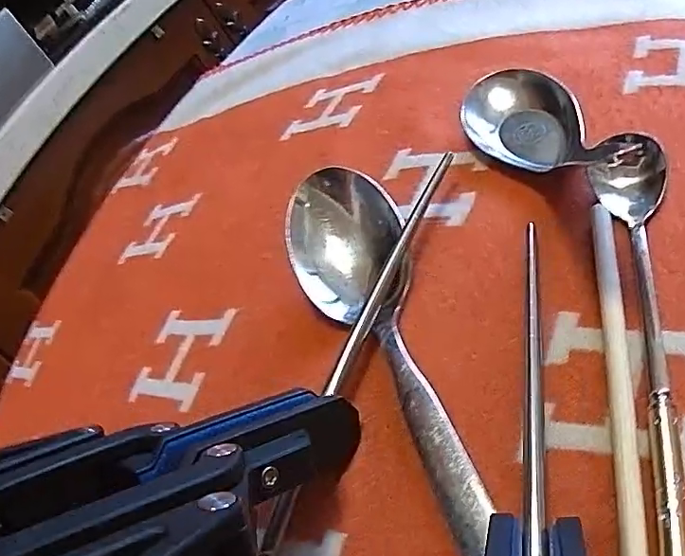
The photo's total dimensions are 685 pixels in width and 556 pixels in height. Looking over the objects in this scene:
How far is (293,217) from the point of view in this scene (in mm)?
208

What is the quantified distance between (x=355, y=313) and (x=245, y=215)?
11.1 centimetres

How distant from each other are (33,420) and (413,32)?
0.990 feet

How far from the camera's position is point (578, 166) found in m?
0.176

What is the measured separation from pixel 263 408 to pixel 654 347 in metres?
0.099

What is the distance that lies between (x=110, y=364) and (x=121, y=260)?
0.082 metres

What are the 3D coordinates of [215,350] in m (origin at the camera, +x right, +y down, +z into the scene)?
(-0.051, 0.026, 0.225)

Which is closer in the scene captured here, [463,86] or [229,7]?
[463,86]

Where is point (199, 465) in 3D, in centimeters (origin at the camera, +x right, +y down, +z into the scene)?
(-3.1, 3.6, 11.4)

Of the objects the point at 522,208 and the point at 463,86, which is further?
the point at 463,86

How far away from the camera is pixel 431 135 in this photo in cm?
23.8

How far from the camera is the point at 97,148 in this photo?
1.722 ft

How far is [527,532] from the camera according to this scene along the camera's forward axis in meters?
0.107

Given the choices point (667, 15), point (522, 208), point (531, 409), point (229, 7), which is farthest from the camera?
point (229, 7)

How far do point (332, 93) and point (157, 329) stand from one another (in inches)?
6.04

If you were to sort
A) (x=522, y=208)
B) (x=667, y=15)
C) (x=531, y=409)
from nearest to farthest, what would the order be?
(x=531, y=409), (x=522, y=208), (x=667, y=15)

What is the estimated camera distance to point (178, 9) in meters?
0.576

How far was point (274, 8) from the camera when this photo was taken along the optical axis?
695 mm

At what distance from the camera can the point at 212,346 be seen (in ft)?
0.748

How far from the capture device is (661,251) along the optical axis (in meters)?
0.147

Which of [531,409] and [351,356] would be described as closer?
[531,409]

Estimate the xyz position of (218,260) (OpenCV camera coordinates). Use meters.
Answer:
(-0.058, -0.010, 0.265)

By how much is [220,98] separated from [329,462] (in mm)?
333
